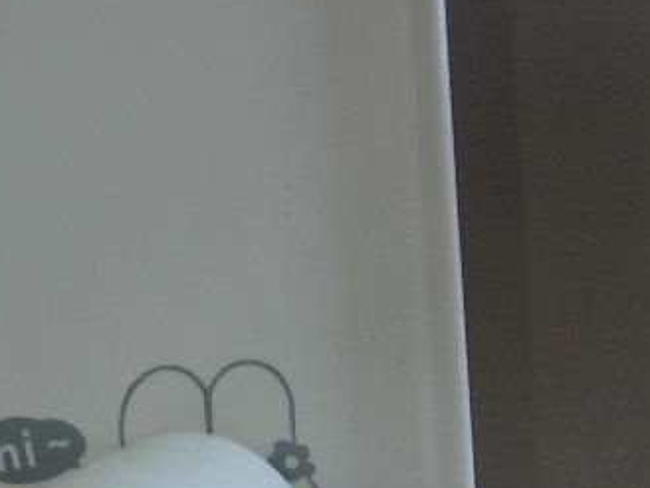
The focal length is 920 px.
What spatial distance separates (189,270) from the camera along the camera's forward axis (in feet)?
0.713

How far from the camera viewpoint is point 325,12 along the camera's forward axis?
0.214m

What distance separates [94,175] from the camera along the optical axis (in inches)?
8.53

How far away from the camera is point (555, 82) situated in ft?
0.708

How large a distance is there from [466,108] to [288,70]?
42mm

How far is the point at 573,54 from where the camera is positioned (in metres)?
0.215

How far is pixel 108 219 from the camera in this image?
21.7cm

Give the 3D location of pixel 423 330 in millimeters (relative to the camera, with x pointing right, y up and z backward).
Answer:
(22, -20, -217)

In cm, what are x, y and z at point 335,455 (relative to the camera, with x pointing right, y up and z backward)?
(0.2, -4.9, -21.9)

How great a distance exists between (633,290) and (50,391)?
13.9cm

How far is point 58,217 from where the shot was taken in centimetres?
21.7

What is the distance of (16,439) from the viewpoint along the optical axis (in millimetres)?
220

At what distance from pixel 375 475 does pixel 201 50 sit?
108 millimetres

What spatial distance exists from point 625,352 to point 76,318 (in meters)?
0.128

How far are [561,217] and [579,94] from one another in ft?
0.094

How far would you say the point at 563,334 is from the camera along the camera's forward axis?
21.9 cm

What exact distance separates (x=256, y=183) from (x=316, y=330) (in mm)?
37

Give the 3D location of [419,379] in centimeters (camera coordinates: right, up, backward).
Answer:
(2.1, -3.1, -21.8)
